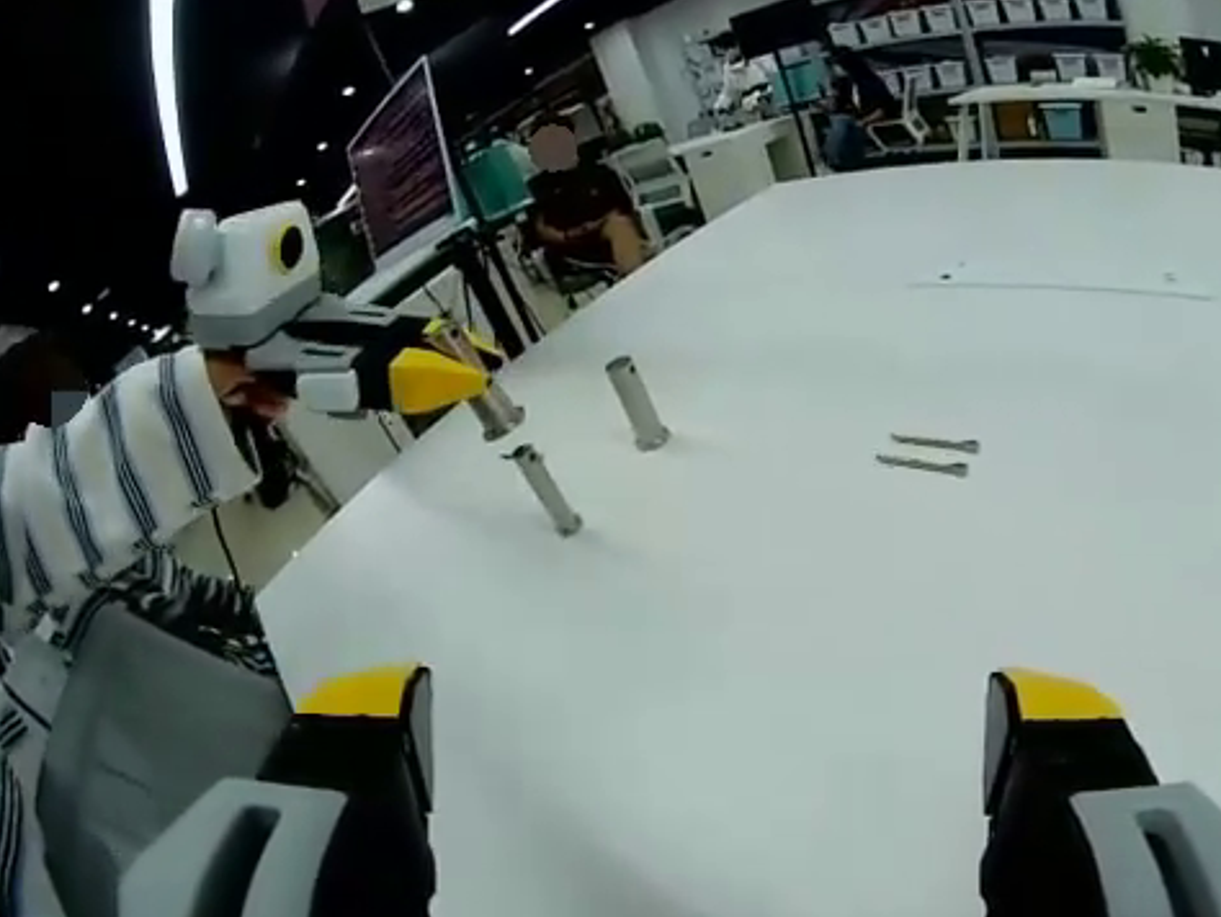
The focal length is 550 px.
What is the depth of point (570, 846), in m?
0.17
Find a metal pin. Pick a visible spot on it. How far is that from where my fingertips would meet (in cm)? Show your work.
Where the fingertips would meet: pixel (696, 687), depth ≈ 12.5 cm
Metal pin: pixel (650, 426), depth ≈ 37.6 cm
Ahead = object depth - fingertip depth = 37.6 - 12.5 = 25.1 cm
Right of the fingertips ≈ -2.5 cm
Down from the fingertips ≈ -7.0 cm
Total distance = √(ahead² + right² + down²) = √(25.1² + (-2.5)² + (-7.0)²) = 26.2 cm
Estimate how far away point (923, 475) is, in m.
0.27
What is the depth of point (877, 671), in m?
0.19
